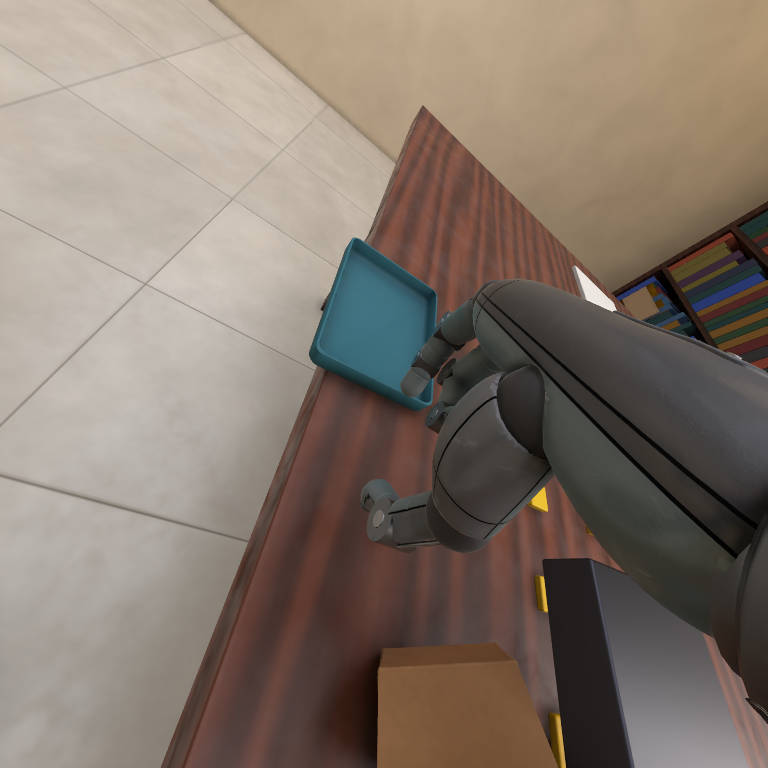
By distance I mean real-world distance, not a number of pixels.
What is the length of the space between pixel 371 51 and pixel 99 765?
3.144 metres

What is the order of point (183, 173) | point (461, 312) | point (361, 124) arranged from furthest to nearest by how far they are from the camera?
point (361, 124) → point (183, 173) → point (461, 312)

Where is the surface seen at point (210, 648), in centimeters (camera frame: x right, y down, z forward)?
(-10.8, 16.4, 19.3)

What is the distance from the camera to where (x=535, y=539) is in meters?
0.346

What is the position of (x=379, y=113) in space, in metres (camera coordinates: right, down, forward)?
(-0.032, -1.907, 2.194)

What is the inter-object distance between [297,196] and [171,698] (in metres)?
1.851

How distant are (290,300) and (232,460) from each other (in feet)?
2.206

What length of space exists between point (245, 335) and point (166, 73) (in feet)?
4.578

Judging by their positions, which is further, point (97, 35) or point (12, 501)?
point (97, 35)

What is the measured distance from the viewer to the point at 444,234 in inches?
21.86

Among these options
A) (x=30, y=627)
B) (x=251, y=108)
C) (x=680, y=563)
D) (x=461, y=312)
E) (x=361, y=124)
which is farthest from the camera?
(x=361, y=124)

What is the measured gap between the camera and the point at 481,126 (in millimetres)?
2157

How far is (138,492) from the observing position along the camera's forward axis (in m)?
0.752

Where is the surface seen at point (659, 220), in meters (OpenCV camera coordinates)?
(2.146, -1.273, 2.424)

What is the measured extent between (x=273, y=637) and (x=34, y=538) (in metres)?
0.805

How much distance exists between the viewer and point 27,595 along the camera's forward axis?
599 millimetres

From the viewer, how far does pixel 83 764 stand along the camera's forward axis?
555 millimetres

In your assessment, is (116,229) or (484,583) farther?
(116,229)

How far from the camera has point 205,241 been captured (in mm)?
1159

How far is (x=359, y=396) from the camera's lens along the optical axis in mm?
294

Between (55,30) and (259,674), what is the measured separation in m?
2.171

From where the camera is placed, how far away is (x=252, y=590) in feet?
0.611

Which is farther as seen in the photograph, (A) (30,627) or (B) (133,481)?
(B) (133,481)
